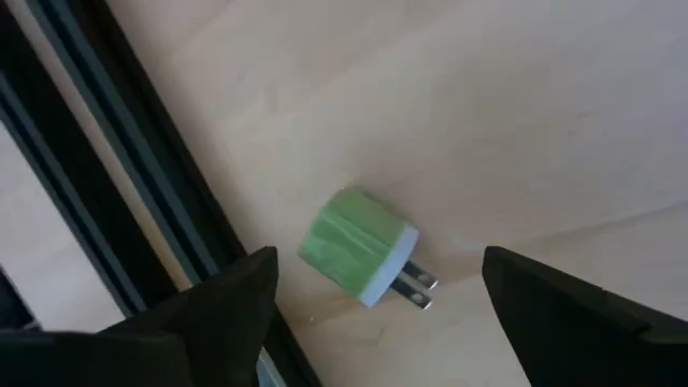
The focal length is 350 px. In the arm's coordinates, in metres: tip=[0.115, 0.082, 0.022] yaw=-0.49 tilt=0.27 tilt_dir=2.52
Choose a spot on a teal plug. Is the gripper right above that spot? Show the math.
Teal plug: at (359, 242)
Spot straight below the gripper: (378, 258)
Error right in the image ~ -0.006 m
Error up in the image ~ 0.006 m
Image right, in the arm's axes = (cos(yaw), sin(yaw)) = (cos(-0.49), sin(-0.49)) = (0.882, -0.471)
Image up, in the arm's axes = (-sin(yaw), cos(yaw)) = (0.471, 0.882)
Move = error right * image right + error up * image up = -0.006 * (0.882, -0.471) + 0.006 * (0.471, 0.882) = (-0.002, 0.008) m
New position = tip + move = (0.115, 0.082) + (-0.002, 0.008) = (0.113, 0.090) m
Length of the move = sqrt((-0.002)**2 + 0.008**2) = 0.008 m
Lined up (within 0.02 m)? 0.008 < 0.02, so yes
